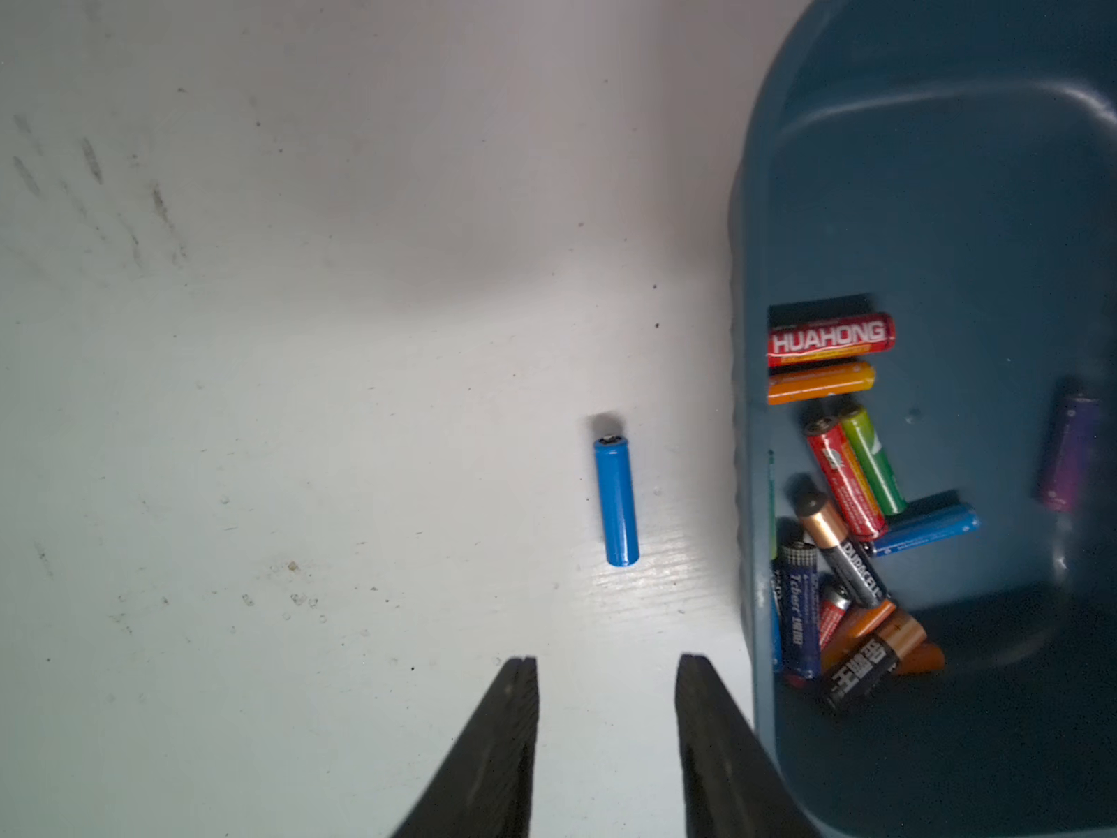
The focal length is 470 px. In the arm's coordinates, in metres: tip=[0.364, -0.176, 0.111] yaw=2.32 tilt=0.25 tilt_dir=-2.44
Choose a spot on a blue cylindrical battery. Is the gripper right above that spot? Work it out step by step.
Blue cylindrical battery: pixel (611, 446)
Going straight down, the gripper lands at: (610, 499)
Gap right in the image ≈ 0.001 m
Gap up in the image ≈ 0.020 m
Image right, in the arm's axes = (cos(yaw), sin(yaw)) = (cos(2.32), sin(2.32)) = (-0.681, 0.732)
Image up, in the arm's axes = (-sin(yaw), cos(yaw)) = (-0.732, -0.681)
Move = gap right × image right + gap up × image up = 0.001 × (-0.681, 0.732) + 0.020 × (-0.732, -0.681) = (-0.015, -0.013) m
New position = tip + move = (0.364, -0.176) + (-0.015, -0.013) = (0.349, -0.189) m
Length of the move = √((-0.015)² + (-0.013)²) = 0.01985 m
Lined up (within 0.02 m)? 0.01985 < 0.02, so yes
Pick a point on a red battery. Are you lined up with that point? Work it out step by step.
Red battery: pixel (835, 455)
Going straight down, the gripper lands at: (610, 499)
Gap right in the image ≈ 0.085 m
Gap up in the image ≈ 0.017 m
Image right, in the arm's axes = (cos(yaw), sin(yaw)) = (cos(2.32), sin(2.32)) = (-0.681, 0.732)
Image up, in the arm's axes = (-sin(yaw), cos(yaw)) = (-0.732, -0.681)
Move = gap right × image right + gap up × image up = 0.085 × (-0.681, 0.732) + 0.017 × (-0.732, -0.681) = (-0.070, 0.051) m
New position = tip + move = (0.364, -0.176) + (-0.070, 0.051) = (0.294, -0.125) m
Length of the move = √((-0.070)² + 0.051²) = 0.087 m
Lined up (within 0.02 m)? 0.087 ≥ 0.02, so no
